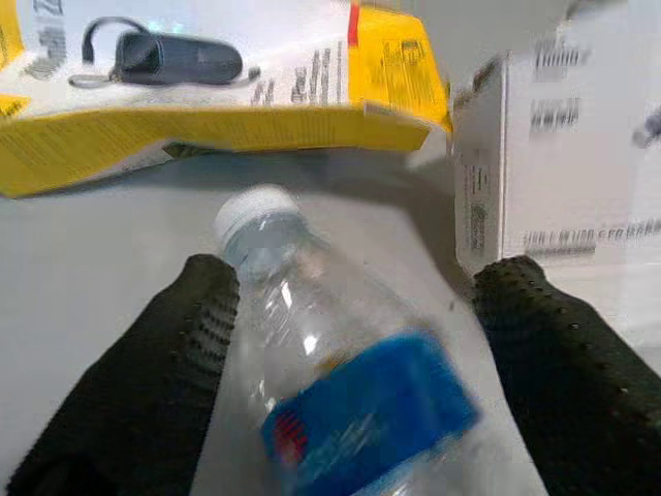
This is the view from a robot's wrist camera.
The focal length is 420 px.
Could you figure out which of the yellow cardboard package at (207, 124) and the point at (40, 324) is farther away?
The yellow cardboard package at (207, 124).

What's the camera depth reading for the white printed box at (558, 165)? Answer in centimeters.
11.5 centimetres.

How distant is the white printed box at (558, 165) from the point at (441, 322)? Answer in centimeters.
6.3 centimetres.

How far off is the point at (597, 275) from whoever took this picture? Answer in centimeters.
12.9 centimetres.

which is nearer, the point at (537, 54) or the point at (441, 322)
The point at (537, 54).

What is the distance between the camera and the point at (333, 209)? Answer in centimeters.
17.6 centimetres.

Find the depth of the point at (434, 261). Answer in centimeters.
16.3 centimetres.

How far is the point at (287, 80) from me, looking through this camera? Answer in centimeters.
16.8 centimetres.

